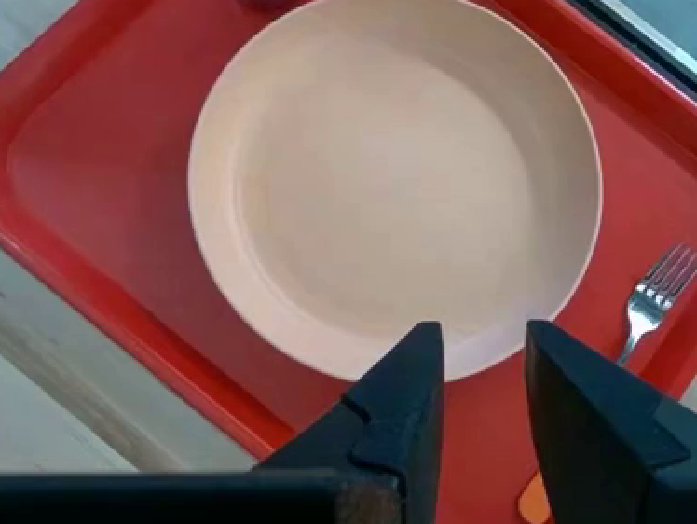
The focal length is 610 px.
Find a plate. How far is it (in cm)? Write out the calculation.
Pixel: (397, 187)
Endpoints: (189, 183), (601, 183)
Apparent size = 601 − 189 = 412 px
True size ≈ 25.2 cm
Distance from the camera = focal length × true size / apparent size = 610 × 25.2 / 412 = 37.3 cm
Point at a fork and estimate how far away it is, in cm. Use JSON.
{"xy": [671, 275], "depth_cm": 41.3}
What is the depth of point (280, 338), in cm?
34.5
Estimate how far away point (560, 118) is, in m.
0.397
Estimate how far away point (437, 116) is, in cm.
41.0
